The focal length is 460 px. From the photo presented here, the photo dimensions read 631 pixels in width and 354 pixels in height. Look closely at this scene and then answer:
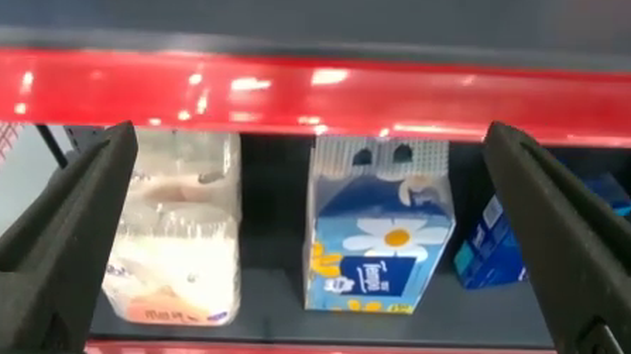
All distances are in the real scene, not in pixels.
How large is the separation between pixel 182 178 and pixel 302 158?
0.761 feet

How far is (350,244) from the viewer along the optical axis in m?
0.48

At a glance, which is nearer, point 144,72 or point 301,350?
point 144,72

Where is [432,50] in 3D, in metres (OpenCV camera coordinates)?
(0.063, -0.069, 0.254)

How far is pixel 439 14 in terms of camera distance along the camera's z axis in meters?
0.28

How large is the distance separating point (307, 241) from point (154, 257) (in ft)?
0.55

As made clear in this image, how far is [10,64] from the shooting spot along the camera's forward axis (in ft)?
0.73

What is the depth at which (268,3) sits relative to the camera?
269 millimetres

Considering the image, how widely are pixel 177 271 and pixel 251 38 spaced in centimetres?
30.7

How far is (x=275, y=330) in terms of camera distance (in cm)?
57.9

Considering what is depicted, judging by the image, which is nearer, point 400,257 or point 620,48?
point 620,48

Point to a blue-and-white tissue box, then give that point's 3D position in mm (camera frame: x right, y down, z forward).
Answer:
(380,239), at (64, 61, 471)

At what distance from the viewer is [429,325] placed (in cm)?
60.2

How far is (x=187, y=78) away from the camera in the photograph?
231 mm

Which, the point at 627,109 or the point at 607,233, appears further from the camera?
the point at 627,109

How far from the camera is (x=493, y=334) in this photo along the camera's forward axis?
603mm

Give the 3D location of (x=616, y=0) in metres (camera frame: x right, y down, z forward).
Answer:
(0.185, -0.110, 0.300)

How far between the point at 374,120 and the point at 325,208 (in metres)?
0.21
